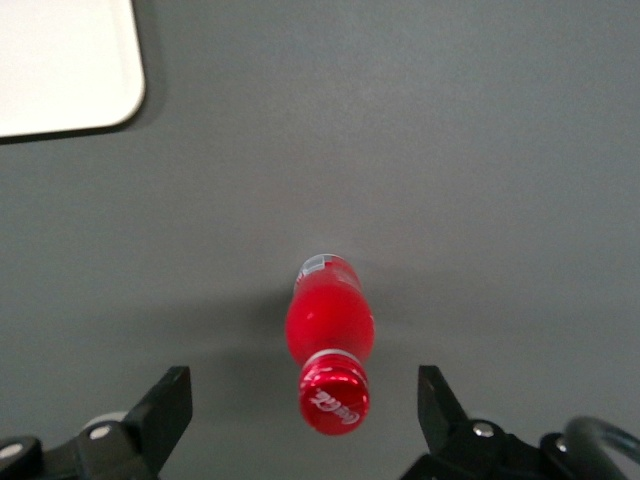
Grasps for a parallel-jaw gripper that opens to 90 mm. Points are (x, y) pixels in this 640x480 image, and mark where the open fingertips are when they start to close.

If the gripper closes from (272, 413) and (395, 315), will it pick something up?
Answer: Yes

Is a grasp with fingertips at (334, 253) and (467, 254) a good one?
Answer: No

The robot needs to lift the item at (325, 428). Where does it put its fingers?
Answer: [[274, 371], [384, 359]]

